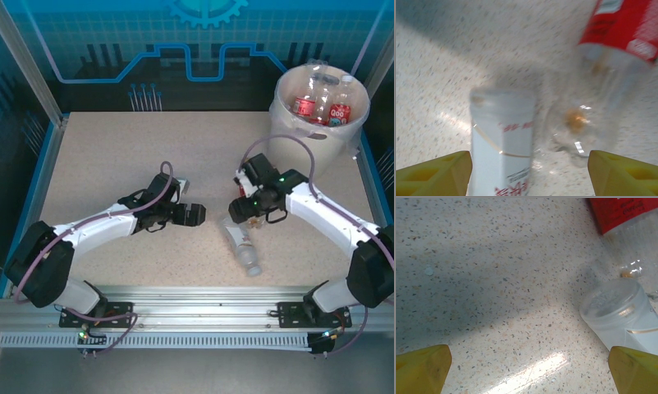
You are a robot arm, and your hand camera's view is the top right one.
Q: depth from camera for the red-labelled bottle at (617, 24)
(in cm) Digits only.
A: 12.2
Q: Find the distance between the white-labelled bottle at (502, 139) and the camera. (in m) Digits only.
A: 0.142
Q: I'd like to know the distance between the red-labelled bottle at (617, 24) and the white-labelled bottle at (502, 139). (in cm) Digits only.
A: 13.2
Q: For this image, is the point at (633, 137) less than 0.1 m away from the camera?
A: no
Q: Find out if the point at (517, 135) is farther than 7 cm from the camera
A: yes
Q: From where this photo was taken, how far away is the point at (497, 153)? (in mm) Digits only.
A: 144
